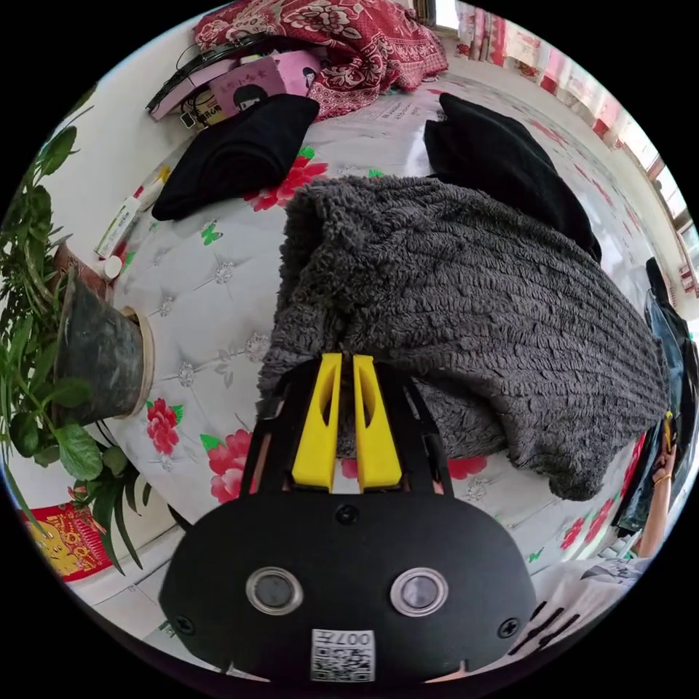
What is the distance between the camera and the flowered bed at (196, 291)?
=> Approximately 22.3 cm.
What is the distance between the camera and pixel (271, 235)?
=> Approximately 22.3 cm.
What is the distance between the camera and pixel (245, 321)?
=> Approximately 21.1 cm.
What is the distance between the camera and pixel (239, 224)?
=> Approximately 23.1 cm.
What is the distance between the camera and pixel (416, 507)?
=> Approximately 4.7 cm.
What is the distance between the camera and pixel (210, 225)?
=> Approximately 23.7 cm.
